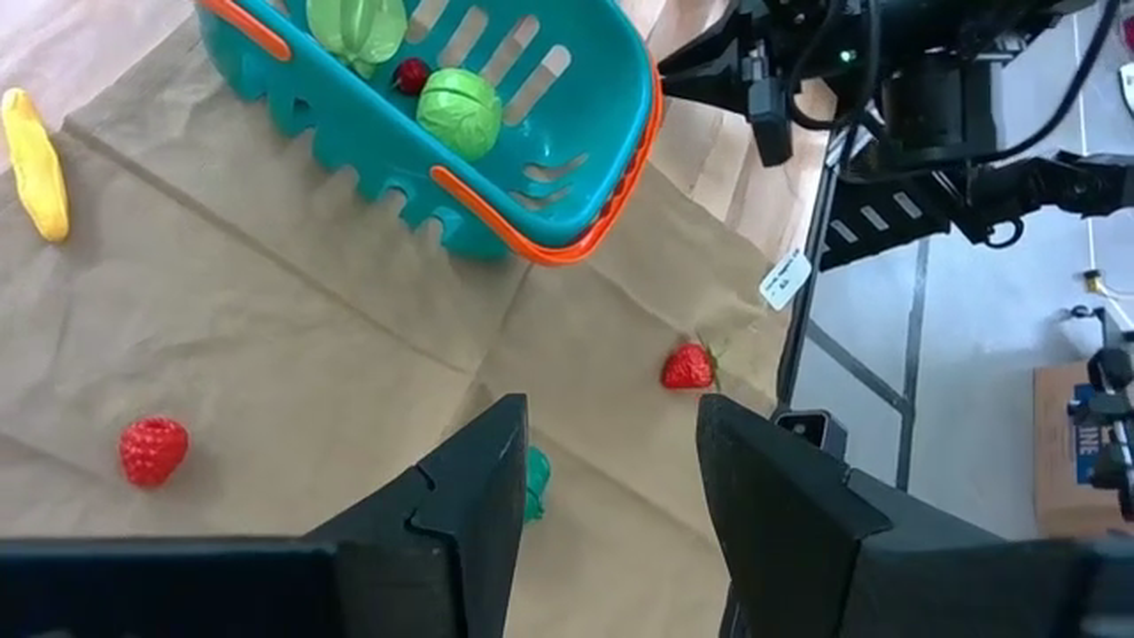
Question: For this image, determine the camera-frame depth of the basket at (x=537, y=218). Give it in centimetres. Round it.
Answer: 26

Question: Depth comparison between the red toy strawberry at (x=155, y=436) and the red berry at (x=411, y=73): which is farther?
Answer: red berry

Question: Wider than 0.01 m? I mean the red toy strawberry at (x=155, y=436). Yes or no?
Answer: Yes

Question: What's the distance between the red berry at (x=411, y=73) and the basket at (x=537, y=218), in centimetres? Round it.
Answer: 15

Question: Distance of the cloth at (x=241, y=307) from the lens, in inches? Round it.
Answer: 11

